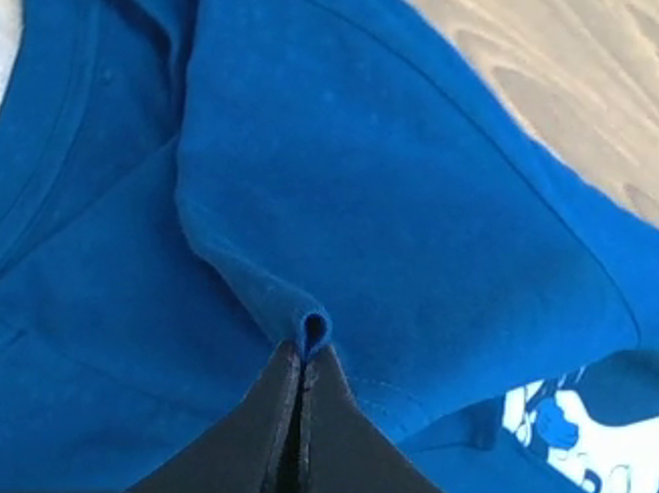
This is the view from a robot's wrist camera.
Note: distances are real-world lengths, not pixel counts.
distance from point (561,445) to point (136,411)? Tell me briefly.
Looks like 8.0 inches.
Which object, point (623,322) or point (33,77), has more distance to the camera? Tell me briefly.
That's point (623,322).
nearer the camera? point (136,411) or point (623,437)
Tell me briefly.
Point (136,411), I think.
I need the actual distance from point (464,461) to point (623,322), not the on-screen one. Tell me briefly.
About 3.6 inches apart.
